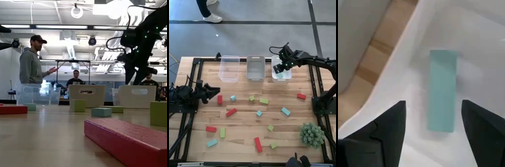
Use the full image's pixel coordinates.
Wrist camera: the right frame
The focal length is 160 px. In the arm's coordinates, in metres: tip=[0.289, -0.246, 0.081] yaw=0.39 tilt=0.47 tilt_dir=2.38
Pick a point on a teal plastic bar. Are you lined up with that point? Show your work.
Teal plastic bar: at (443, 90)
Spot straight below the gripper: (442, 100)
Error right in the picture ≈ 0.000 m
Error up in the picture ≈ 0.011 m
Picture right, in the arm's axes = (cos(yaw), sin(yaw)) = (cos(0.39), sin(0.39)) = (0.925, 0.380)
Picture up, in the arm's axes = (-sin(yaw), cos(yaw)) = (-0.380, 0.925)
Move = error right × picture right + error up × picture up = 0.000 × (0.925, 0.380) + 0.011 × (-0.380, 0.925) = (-0.004, 0.010) m
Goal = tip + move = (0.289, -0.246) + (-0.004, 0.010) = (0.285, -0.236) m
Distance to move = √((-0.004)² + 0.010²) = 0.011 m
Lined up (within 0.02 m)? 0.011 < 0.02, so yes
